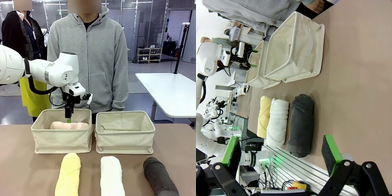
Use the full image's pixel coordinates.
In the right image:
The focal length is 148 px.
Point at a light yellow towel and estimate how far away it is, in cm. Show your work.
Position in the image: (263, 116)
Opposite edges: (261, 137), (266, 96)
Size in the image = √((266 - 261)² + (137 - 96)²) = 41 px
Actual size ≈ 22.0 cm
Depth = focal length · actual size / size in the image = 148 · 22.0 / 41 = 79.4 cm
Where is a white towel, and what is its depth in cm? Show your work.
Position in the image: (278, 122)
Opposite edges: (274, 146), (280, 99)
Size in the image = √((280 - 274)² + (146 - 99)²) = 47 px
Actual size ≈ 20.7 cm
Depth = focal length · actual size / size in the image = 148 · 20.7 / 47 = 65.2 cm
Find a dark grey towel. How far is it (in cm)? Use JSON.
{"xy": [301, 124], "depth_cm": 46.7}
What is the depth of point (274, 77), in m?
0.666
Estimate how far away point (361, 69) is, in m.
0.357
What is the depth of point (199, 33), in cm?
450.4
